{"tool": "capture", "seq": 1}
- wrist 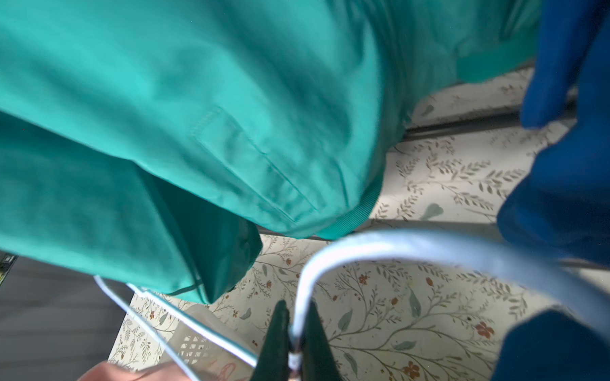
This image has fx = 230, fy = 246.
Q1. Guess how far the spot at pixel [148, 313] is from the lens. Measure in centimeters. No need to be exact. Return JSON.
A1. {"estimate_cm": 56}

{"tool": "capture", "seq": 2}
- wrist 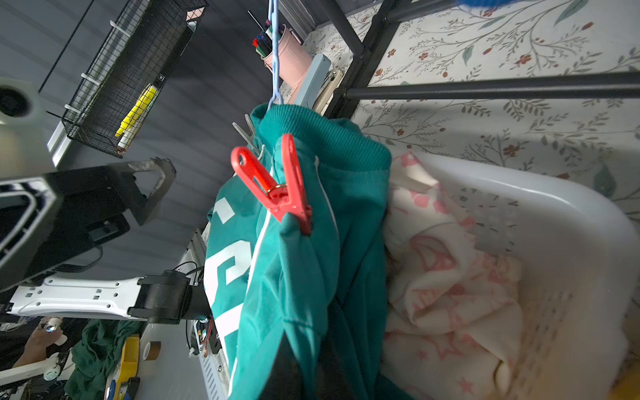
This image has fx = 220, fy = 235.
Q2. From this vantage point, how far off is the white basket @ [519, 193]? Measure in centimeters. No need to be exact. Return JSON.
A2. {"estimate_cm": 15}

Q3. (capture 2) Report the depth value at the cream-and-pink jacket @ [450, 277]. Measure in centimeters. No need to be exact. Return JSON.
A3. {"estimate_cm": 14}

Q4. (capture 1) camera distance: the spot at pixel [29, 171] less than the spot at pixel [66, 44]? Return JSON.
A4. {"estimate": false}

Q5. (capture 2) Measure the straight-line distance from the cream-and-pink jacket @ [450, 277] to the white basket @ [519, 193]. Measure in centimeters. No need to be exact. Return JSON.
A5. {"estimate_cm": 7}

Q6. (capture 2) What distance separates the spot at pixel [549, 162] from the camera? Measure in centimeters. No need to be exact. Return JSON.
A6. {"estimate_cm": 21}

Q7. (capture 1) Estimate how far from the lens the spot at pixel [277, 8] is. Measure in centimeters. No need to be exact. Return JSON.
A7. {"estimate_cm": 10}

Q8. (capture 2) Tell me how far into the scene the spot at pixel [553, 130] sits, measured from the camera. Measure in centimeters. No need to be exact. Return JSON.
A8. {"estimate_cm": 22}

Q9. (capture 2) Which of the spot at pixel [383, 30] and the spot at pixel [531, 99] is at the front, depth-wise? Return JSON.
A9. {"estimate": "spot at pixel [531, 99]"}

